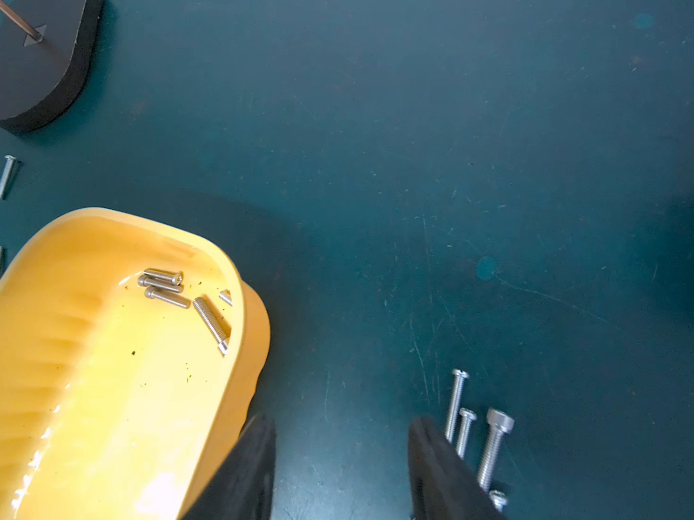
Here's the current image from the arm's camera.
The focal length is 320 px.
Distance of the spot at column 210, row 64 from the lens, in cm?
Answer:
Depth: 31.7 centimetres.
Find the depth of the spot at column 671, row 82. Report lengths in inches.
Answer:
The depth is 9.6 inches.
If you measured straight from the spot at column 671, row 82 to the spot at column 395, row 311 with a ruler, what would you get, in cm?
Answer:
roughly 25.4 centimetres
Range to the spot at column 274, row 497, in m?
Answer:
It's roughly 0.184 metres from the lens.
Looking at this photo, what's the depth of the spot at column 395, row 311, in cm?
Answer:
Estimated at 21.1 centimetres.
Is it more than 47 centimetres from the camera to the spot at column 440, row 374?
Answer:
No
